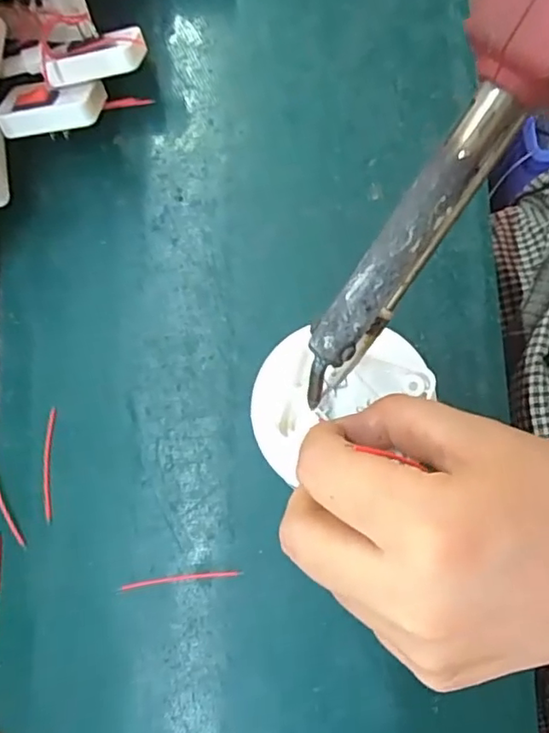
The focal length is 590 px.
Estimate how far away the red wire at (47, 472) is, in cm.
27.8
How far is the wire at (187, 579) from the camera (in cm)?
26.8
